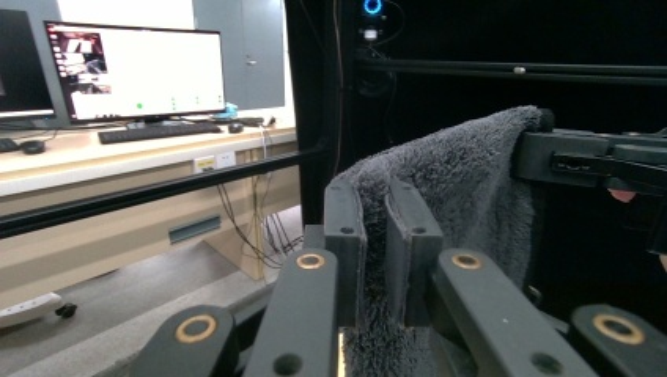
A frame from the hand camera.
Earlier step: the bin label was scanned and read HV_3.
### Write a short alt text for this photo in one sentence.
A robot's wrist camera view of a grey fuzzy cloth, with a desk and computer screens in the background.

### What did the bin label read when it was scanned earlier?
HV_3

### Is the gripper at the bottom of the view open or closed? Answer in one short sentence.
The gripper is partly open, with a narrow gap between its fingers.

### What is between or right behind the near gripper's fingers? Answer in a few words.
A grey fuzzy cloth

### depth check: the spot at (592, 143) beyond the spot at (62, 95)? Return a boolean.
false

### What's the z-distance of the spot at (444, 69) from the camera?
1.03 metres

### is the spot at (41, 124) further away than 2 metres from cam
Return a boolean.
false

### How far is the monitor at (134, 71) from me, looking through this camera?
1.36 metres

